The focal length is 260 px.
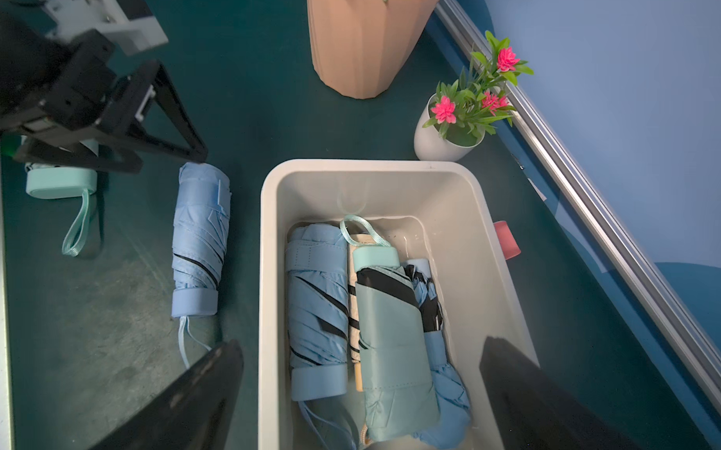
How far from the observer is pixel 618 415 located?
388 millimetres

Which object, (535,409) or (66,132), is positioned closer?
(535,409)

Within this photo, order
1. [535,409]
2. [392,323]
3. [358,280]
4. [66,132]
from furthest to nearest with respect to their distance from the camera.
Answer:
1. [358,280]
2. [392,323]
3. [66,132]
4. [535,409]

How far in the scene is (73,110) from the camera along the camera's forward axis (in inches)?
6.41

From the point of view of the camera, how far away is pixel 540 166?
492 mm

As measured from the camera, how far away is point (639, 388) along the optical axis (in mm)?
411

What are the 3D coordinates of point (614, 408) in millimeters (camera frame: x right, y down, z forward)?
(362, 243, 390)

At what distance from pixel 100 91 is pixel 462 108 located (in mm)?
370

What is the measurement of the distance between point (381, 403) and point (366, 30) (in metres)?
0.401

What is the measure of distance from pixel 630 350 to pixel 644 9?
45.9 centimetres

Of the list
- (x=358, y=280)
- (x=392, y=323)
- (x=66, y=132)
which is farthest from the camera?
(x=358, y=280)

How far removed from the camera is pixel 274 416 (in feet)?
0.570

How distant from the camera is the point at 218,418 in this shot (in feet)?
0.288

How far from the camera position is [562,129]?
0.447 metres

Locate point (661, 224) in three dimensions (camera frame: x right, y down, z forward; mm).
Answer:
(438, -1, 386)

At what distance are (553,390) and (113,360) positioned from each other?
1.218 ft

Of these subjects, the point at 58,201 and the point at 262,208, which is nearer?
the point at 262,208

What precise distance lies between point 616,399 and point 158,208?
0.679 metres

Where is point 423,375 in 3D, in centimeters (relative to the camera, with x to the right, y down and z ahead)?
(6.0, 13.3, 25.8)

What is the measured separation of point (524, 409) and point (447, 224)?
26.0 centimetres

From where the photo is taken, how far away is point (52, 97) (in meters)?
0.153

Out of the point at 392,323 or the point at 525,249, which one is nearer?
the point at 392,323

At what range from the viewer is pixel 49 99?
0.153m
